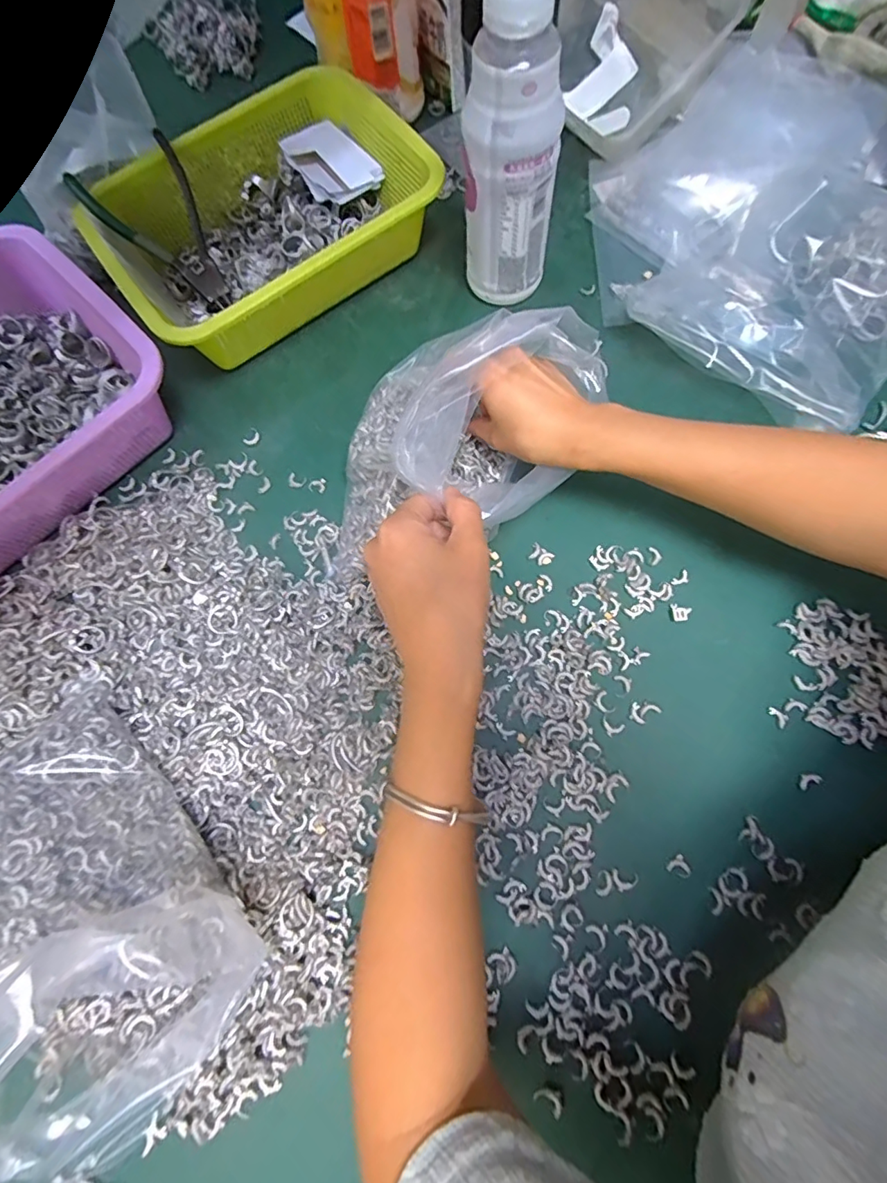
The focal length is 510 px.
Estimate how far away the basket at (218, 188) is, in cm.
45.1
